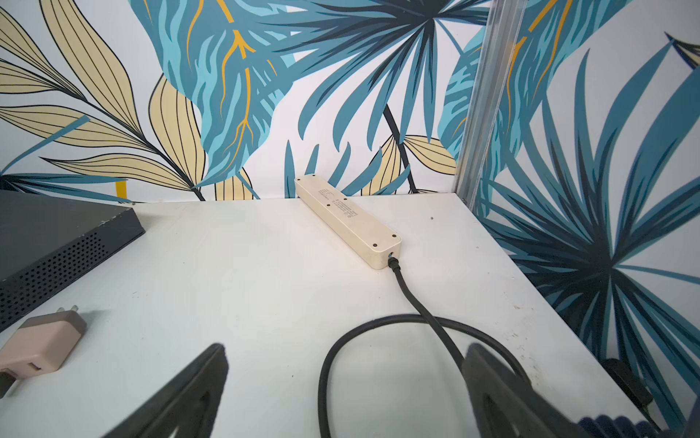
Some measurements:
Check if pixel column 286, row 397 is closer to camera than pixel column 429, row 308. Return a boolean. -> true
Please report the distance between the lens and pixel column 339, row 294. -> I'd say 28.7 cm.
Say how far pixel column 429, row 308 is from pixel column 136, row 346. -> 29.7 cm or so.
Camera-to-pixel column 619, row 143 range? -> Estimated at 23.7 cm.
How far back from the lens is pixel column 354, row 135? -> The camera is 46.2 cm from pixel column 354, row 135.
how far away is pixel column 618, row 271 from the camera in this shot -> That's 24.4 cm.
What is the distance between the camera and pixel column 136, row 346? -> About 23.7 cm.
